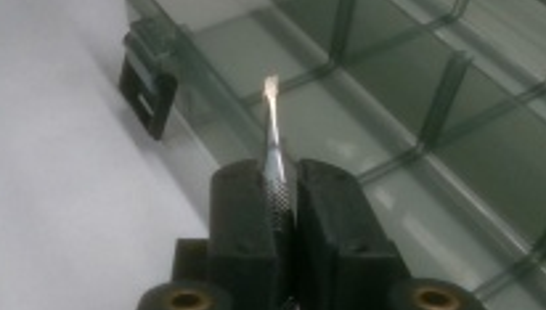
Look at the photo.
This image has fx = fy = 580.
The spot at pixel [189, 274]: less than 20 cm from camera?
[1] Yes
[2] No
1
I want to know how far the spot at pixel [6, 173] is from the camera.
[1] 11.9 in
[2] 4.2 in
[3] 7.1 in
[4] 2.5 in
3
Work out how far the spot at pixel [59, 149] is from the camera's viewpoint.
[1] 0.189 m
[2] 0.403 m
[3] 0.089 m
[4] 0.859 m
1
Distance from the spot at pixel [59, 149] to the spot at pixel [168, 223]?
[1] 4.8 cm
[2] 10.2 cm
1
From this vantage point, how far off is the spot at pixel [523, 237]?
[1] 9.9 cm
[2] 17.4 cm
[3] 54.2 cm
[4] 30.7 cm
2
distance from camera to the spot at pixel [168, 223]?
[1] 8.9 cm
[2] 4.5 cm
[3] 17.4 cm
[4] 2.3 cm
3
